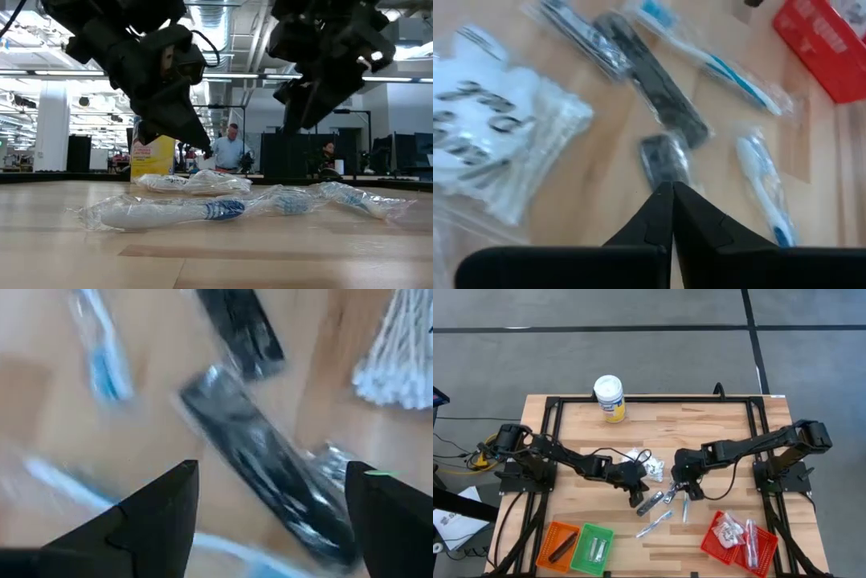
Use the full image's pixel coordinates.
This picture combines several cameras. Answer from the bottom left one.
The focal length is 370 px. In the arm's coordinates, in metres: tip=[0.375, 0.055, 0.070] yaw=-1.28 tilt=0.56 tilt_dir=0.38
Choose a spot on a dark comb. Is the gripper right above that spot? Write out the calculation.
Dark comb: at (266, 463)
Where the gripper would land: (267, 480)
Offset right in the picture ≈ 0.000 m
Offset up in the picture ≈ 0.009 m
Picture right, in the arm's axes = (cos(yaw), sin(yaw)) = (cos(-1.28), sin(-1.28)) = (0.287, -0.958)
Picture up, in the arm's axes = (-sin(yaw), cos(yaw)) = (0.958, 0.287)
Move = offset right * picture right + offset up * picture up = 0.000 * (0.287, -0.958) + 0.009 * (0.958, 0.287) = (0.009, 0.003) m
Goal = tip + move = (0.375, 0.055) + (0.009, 0.003) = (0.384, 0.058) m
Distance to move = sqrt(0.009^2 + 0.003^2) = 0.009 m
Lined up (within 0.02 m)? 0.009 < 0.02, so yes
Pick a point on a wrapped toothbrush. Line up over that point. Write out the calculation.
Wrapped toothbrush: at (93, 317)
Where the gripper would land: (267, 480)
Offset right in the picture ≈ -0.100 m
Offset up in the picture ≈ 0.092 m
Picture right, in the arm's axes = (cos(yaw), sin(yaw)) = (cos(-1.28), sin(-1.28)) = (0.287, -0.958)
Picture up, in the arm's axes = (-sin(yaw), cos(yaw)) = (0.958, 0.287)
Move = offset right * picture right + offset up * picture up = -0.100 * (0.287, -0.958) + 0.092 * (0.958, 0.287) = (0.059, 0.122) m
Goal = tip + move = (0.375, 0.055) + (0.059, 0.122) = (0.434, 0.177) m
Distance to move = sqrt(0.059^2 + 0.122^2) = 0.136 m
Lined up to begin with (within 0.02 m)? 0.136 >= 0.02, so no
